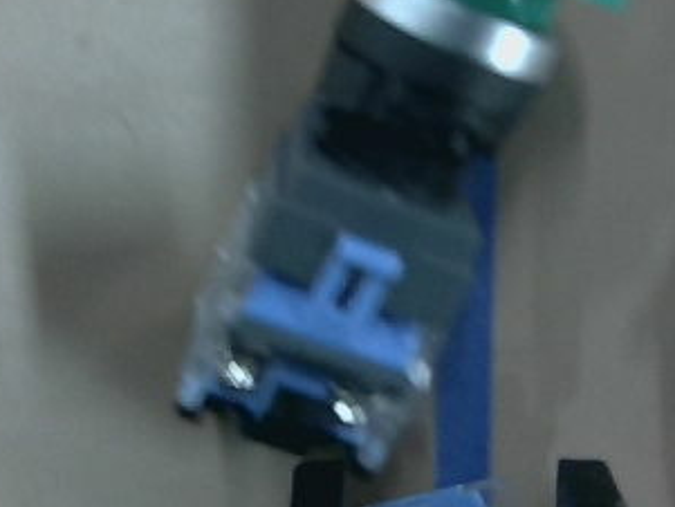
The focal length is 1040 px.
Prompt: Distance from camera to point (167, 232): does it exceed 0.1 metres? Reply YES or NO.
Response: YES

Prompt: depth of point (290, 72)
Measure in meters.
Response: ~0.165 metres

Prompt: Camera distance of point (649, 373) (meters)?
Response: ~0.185 metres

